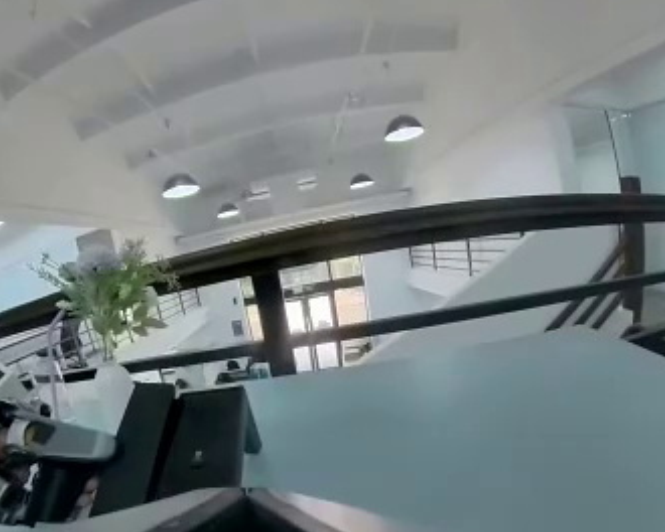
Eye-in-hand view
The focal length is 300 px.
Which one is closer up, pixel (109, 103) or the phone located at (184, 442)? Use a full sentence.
In this photo, of pixel (109, 103) and the phone located at (184, 442), the one closer to the camera is the phone located at (184, 442).
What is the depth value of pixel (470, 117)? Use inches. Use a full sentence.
From where the picture was taken, pixel (470, 117) is about 185.2 inches away.
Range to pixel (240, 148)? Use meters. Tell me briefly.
The depth of pixel (240, 148) is 5.624 meters.
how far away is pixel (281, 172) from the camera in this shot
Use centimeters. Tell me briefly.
The z-distance from the camera to pixel (281, 172) is 664.3 centimeters.
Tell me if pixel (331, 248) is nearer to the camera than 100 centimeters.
Yes.
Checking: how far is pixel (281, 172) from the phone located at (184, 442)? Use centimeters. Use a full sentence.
The 3D distance between pixel (281, 172) and the phone located at (184, 442) comes to 685.8 centimeters.
